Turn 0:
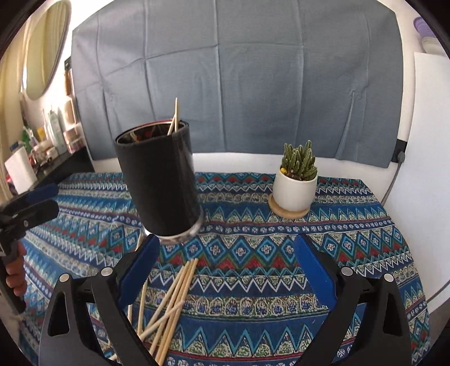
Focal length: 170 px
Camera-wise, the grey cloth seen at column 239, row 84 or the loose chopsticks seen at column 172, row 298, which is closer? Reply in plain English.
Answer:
Weighing the grey cloth seen at column 239, row 84 against the loose chopsticks seen at column 172, row 298 for camera distance, the nearer is the loose chopsticks.
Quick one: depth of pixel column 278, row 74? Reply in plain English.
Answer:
From the viewpoint of this photo, pixel column 278, row 74 is 34.7 centimeters away.
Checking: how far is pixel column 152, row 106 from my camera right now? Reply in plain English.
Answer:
Looking through the camera, pixel column 152, row 106 is about 43.7 centimeters away.
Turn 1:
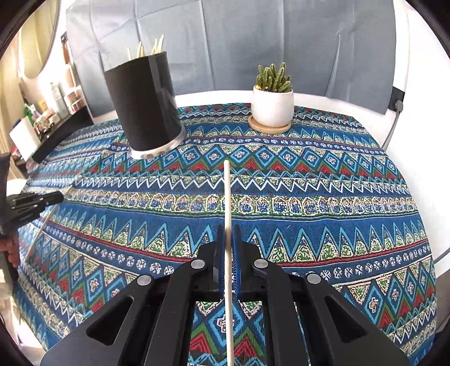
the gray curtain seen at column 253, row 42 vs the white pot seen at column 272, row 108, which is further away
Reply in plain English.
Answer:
Of the gray curtain seen at column 253, row 42 and the white pot seen at column 272, row 108, the one with the larger depth is the gray curtain.
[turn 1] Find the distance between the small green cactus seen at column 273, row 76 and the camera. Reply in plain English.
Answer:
Seen from the camera, the small green cactus seen at column 273, row 76 lies at a depth of 24.1 centimeters.
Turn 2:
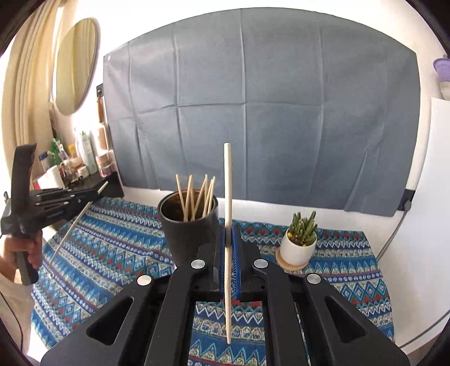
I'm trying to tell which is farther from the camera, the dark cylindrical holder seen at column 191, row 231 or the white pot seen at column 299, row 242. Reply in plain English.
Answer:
Comparing how far the dark cylindrical holder seen at column 191, row 231 and the white pot seen at column 299, row 242 are from the camera, the farther is the white pot.
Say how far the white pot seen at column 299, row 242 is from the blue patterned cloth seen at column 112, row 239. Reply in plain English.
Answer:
The segment joining the white pot seen at column 299, row 242 and the blue patterned cloth seen at column 112, row 239 has a length of 50.0 centimeters.
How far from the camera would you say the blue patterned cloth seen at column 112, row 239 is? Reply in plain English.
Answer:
Along the camera's viewing axis, the blue patterned cloth seen at column 112, row 239 is 42.1 centimeters out.
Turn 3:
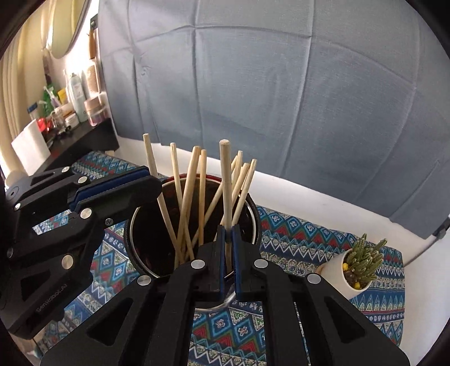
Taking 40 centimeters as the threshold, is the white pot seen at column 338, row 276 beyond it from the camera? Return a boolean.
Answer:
false
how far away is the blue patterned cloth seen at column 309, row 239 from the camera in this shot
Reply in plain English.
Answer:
Relative to the camera, the blue patterned cloth seen at column 309, row 239 sits at a depth of 28.7 centimeters.
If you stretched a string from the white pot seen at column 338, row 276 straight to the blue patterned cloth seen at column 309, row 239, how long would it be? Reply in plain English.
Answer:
The straight-line distance between the white pot seen at column 338, row 276 and the blue patterned cloth seen at column 309, row 239 is 11.2 centimeters.
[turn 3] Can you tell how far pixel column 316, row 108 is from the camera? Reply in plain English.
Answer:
Measured from the camera, pixel column 316, row 108 is 24.8 centimeters away.
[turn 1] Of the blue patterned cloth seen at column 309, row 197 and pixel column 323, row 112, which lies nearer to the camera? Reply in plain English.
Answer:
Out of the blue patterned cloth seen at column 309, row 197 and pixel column 323, row 112, closest to the camera is the blue patterned cloth seen at column 309, row 197.
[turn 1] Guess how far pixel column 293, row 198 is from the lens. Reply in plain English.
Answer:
The distance between the camera and pixel column 293, row 198 comes out to 19.2 centimeters.
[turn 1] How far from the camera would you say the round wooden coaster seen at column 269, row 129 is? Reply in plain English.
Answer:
Along the camera's viewing axis, the round wooden coaster seen at column 269, row 129 is 28.4 centimeters out.
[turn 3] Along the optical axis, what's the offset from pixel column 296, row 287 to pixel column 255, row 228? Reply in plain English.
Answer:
Relative to the camera, pixel column 255, row 228 is deeper than pixel column 296, row 287 by 6.0 centimeters.
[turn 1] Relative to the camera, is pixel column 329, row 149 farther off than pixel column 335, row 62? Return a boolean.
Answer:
false
